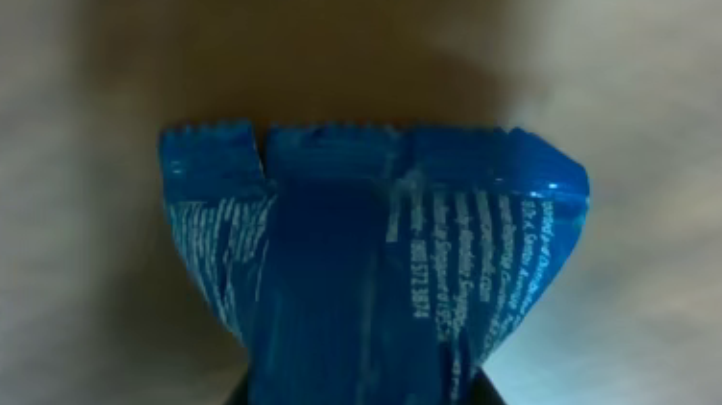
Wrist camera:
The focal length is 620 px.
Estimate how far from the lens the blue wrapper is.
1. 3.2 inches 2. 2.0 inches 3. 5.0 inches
1. 3.2 inches
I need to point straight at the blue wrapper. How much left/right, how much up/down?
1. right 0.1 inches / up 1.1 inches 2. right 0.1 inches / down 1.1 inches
1. right 0.1 inches / up 1.1 inches
